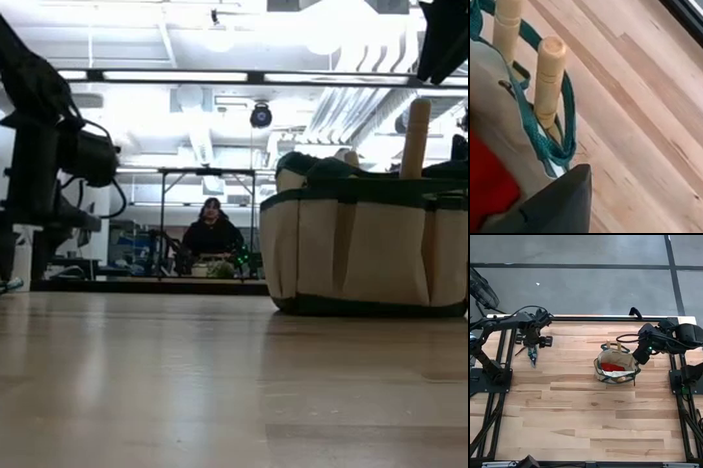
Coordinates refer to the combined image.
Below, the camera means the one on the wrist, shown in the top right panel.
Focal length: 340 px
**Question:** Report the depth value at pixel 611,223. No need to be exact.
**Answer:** 358 mm

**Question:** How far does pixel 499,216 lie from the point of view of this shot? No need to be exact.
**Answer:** 304 mm

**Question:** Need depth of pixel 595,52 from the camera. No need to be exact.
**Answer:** 408 mm

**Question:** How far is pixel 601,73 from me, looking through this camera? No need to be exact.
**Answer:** 402 mm

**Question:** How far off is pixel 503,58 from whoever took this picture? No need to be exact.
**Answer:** 238 mm

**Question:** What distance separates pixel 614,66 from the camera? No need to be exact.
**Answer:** 407 mm

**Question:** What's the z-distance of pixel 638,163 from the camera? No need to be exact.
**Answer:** 379 mm

